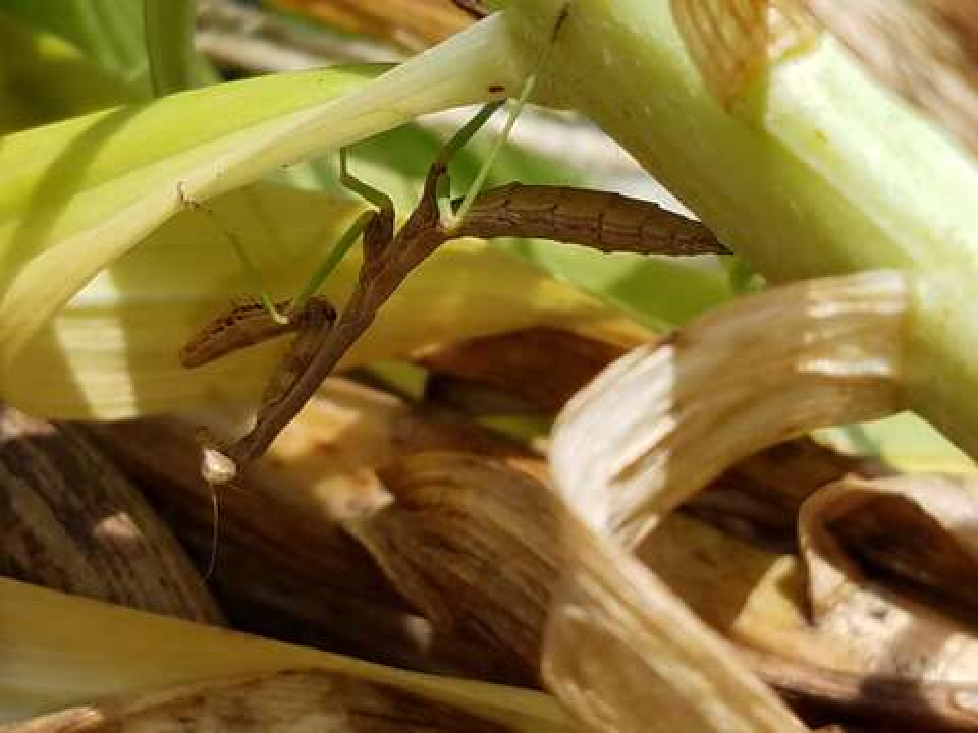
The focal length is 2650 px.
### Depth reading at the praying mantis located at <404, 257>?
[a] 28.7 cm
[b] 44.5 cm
a

